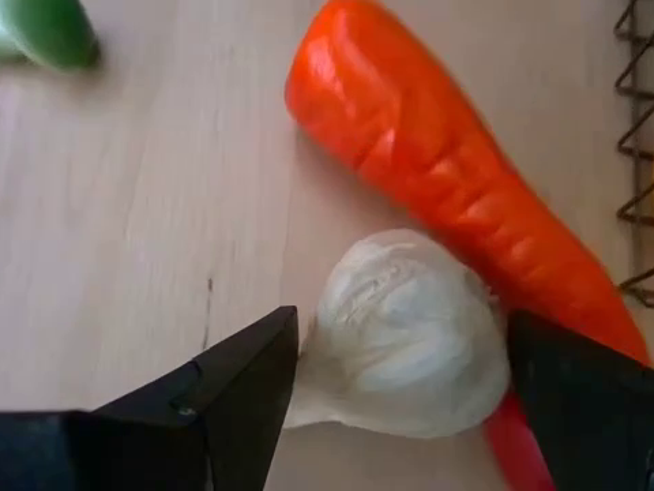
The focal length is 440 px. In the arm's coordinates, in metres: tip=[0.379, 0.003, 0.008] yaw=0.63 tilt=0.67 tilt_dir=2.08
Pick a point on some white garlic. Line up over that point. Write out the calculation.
White garlic: at (403, 368)
Going straight down, the gripper lands at: (407, 326)
Offset right in the image ~ -0.004 m
Offset up in the image ~ -0.011 m
Image right, in the arm's axes = (cos(yaw), sin(yaw)) = (cos(0.63), sin(0.63)) = (0.808, 0.589)
Image up, in the arm's axes = (-sin(yaw), cos(yaw)) = (-0.589, 0.808)
Move = offset right * image right + offset up * image up = -0.004 * (0.808, 0.589) + (-0.011) * (-0.589, 0.808) = (0.003, -0.011) m
Goal = tip + move = (0.379, 0.003) + (0.003, -0.011) = (0.382, -0.008) m
Distance to move = sqrt(0.003**2 + (-0.011)**2) = 0.011 m
Lined up to begin with (within 0.02 m)? 0.011 < 0.02, so yes
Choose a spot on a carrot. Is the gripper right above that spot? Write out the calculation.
Carrot: at (379, 104)
Going straight down, the gripper lands at: (407, 326)
Offset right in the image ~ -0.008 m
Offset up in the image ~ 0.050 m
Image right, in the arm's axes = (cos(yaw), sin(yaw)) = (cos(0.63), sin(0.63)) = (0.808, 0.589)
Image up, in the arm's axes = (-sin(yaw), cos(yaw)) = (-0.589, 0.808)
Move = offset right * image right + offset up * image up = -0.008 * (0.808, 0.589) + 0.050 * (-0.589, 0.808) = (-0.036, 0.036) m
Goal = tip + move = (0.379, 0.003) + (-0.036, 0.036) = (0.343, 0.039) m
Distance to move = sqrt((-0.036)**2 + 0.036**2) = 0.051 m
Lined up (within 0.02 m)? 0.051 >= 0.02, so no
